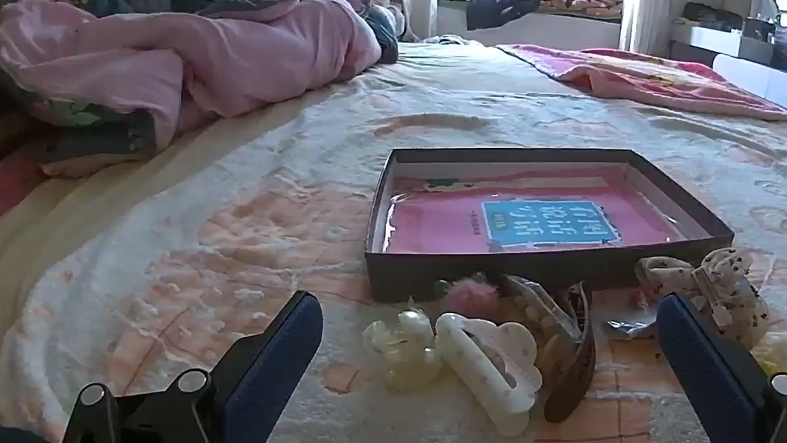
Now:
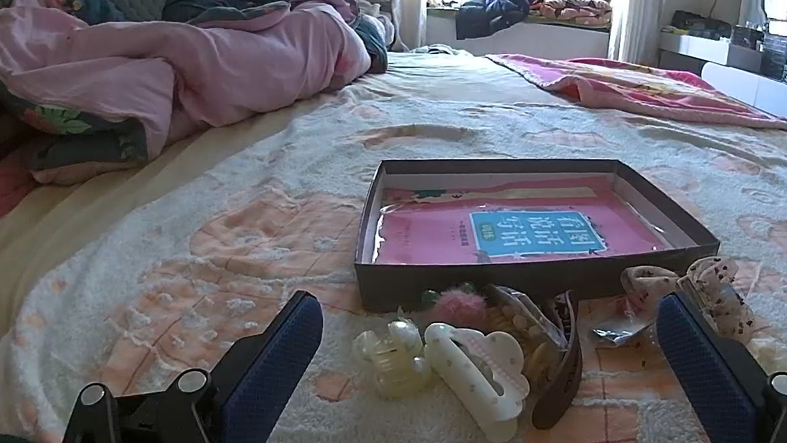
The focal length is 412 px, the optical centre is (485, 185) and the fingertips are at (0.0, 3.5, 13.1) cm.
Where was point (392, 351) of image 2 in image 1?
[402, 342]
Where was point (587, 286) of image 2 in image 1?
[600, 276]
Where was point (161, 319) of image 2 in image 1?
[169, 310]
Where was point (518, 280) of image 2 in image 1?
[531, 269]
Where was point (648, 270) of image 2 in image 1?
[662, 260]
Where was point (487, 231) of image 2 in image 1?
[500, 220]
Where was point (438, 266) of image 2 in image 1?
[450, 255]
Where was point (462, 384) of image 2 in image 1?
[473, 376]
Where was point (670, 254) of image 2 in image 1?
[684, 245]
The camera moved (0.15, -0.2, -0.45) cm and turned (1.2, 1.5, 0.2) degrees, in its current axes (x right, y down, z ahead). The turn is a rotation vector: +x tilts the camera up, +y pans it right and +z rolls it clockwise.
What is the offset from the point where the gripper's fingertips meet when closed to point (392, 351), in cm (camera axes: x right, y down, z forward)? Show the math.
Same point in image 1: (402, 342)
Lens distortion: small
Without the rotation = (402, 342) rotated by (-1.2, -1.5, -0.2) degrees = (391, 353)
Parallax in y = 353 − 351 = 2 px, too small to triangulate
Depth ≈ 20.3 cm
Right of the camera ≈ -5.0 cm
Down from the camera ≈ 8.9 cm
From the fingertips = (right, down, depth) − fingertips = (-5.0, 8.9, 20.3) − (0.0, 3.5, 13.1) = (-5.0, 5.4, 7.2) cm
If I closed now, would that point be between the fingertips? no
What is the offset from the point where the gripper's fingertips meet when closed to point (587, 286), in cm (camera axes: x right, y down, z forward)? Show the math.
Same point in image 1: (600, 276)
Lens distortion: small
Without the rotation = (600, 276) rotated by (-1.2, -1.5, -0.2) degrees = (589, 284)
Parallax in x = 589 − 587 = 2 px, too small to triangulate
Depth ≈ 29.8 cm
Right of the camera ≈ 7.6 cm
Down from the camera ≈ 7.6 cm
From the fingertips = (right, down, depth) − fingertips = (7.6, 7.6, 29.8) − (0.0, 3.5, 13.1) = (7.6, 4.1, 16.7) cm
If I closed now, would that point be between the fingertips? no
